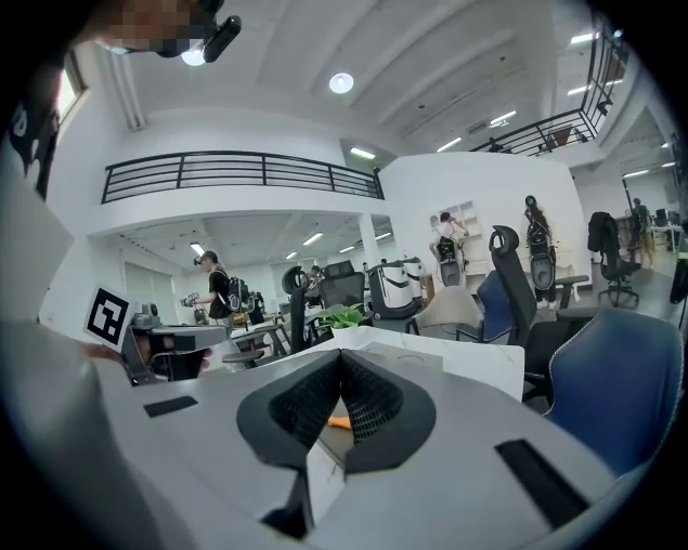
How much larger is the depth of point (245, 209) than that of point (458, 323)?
About 125 cm further away.
